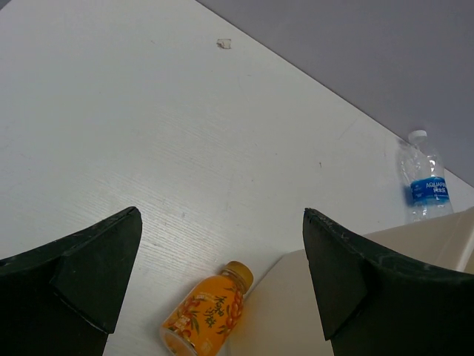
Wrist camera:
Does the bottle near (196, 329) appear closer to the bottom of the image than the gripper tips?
Yes.
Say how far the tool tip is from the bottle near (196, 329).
187 mm.
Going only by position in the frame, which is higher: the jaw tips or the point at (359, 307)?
The jaw tips.
